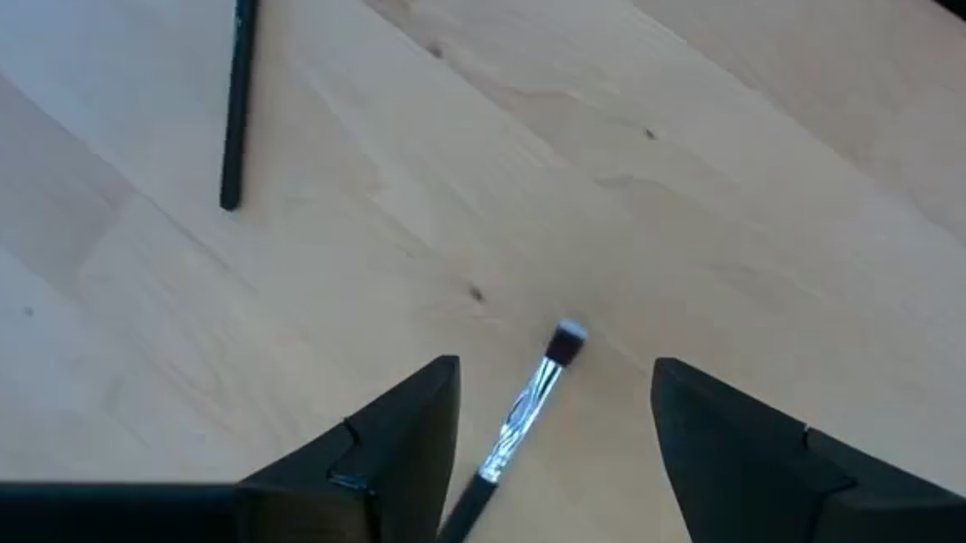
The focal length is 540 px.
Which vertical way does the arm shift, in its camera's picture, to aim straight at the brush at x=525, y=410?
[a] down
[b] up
[a] down
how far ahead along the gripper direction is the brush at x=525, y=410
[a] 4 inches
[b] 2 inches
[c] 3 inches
[b] 2 inches
